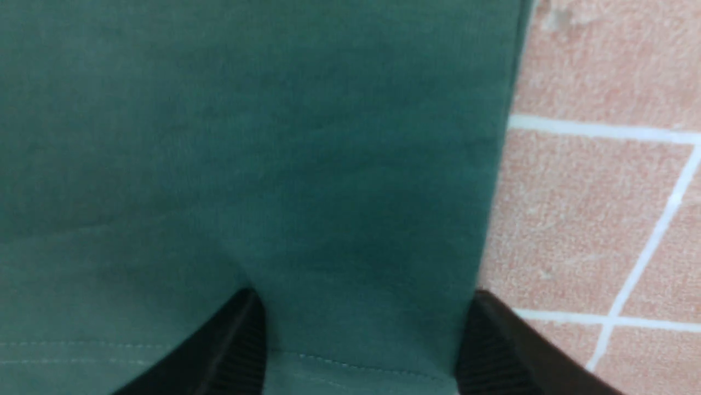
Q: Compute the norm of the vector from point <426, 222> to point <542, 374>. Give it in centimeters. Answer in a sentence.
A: The direct distance between point <426, 222> and point <542, 374> works out to 3.5 centimetres.
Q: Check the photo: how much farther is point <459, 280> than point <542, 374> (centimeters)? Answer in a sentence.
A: The difference in camera distance, point <459, 280> minus point <542, 374>, is 2.8 centimetres.
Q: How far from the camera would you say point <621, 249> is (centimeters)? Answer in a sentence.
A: Seen from the camera, point <621, 249> lies at a depth of 10.8 centimetres.
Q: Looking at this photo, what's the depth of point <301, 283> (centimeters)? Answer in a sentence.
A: The camera is separated from point <301, 283> by 10.9 centimetres.
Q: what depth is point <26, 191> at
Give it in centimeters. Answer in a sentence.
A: The depth at point <26, 191> is 10.0 centimetres.
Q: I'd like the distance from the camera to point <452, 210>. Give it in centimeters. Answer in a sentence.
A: The camera's distance to point <452, 210> comes out to 9.9 centimetres.
